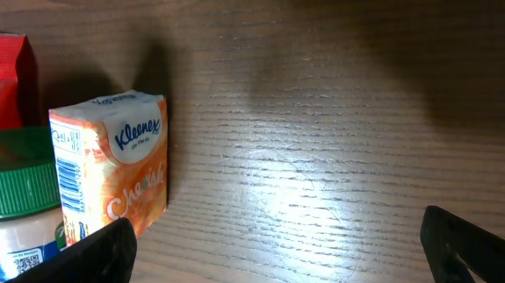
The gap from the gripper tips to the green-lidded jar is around 0.119 m.
